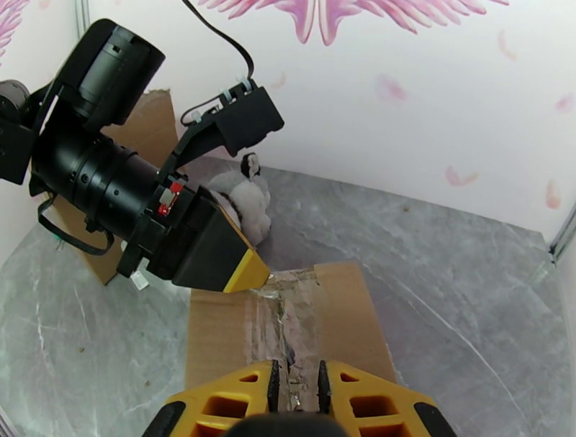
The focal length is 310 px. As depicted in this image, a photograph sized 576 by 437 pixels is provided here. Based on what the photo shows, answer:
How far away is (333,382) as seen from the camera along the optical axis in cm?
7.3

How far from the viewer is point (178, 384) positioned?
0.971ft

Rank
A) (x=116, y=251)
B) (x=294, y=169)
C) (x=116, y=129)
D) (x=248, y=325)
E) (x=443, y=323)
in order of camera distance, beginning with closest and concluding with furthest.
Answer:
(x=248, y=325) → (x=116, y=129) → (x=443, y=323) → (x=116, y=251) → (x=294, y=169)

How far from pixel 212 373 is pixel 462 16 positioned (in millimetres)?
535

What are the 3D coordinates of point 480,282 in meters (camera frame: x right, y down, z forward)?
(0.293, 0.098, 0.410)

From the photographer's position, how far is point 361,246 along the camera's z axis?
18.42 inches

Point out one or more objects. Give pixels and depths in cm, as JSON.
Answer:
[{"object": "white plush toy", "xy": [248, 197], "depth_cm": 42.3}]

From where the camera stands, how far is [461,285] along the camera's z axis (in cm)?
40.8

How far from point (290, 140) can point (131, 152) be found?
16.53 inches

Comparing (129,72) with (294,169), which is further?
(294,169)

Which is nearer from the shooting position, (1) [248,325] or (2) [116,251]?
(1) [248,325]

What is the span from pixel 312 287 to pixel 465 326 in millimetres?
281

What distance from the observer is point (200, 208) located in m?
0.186

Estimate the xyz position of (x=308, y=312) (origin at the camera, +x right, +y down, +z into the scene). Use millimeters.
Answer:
(8, 63, 203)

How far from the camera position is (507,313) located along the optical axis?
0.363 metres

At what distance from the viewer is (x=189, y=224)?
0.608ft

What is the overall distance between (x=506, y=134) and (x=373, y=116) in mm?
249

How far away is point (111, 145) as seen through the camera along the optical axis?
0.171 m
